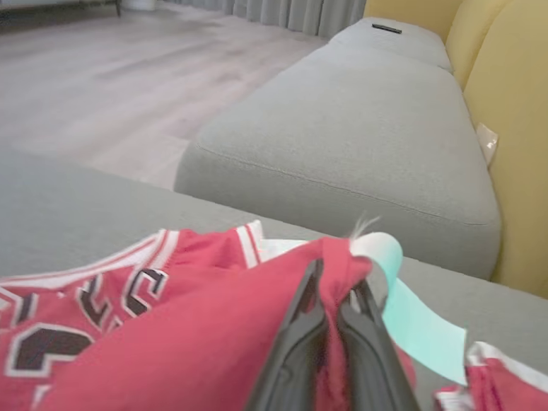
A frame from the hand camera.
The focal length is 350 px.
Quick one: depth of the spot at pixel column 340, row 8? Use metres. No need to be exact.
about 3.29 metres
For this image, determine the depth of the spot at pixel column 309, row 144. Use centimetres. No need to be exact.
about 59 centimetres
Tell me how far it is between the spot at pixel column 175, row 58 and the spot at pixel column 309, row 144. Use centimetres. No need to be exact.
about 186 centimetres
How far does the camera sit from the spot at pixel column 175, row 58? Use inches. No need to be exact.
about 86 inches
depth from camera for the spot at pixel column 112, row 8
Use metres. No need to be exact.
about 3.12 metres
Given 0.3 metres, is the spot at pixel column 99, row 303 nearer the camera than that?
yes
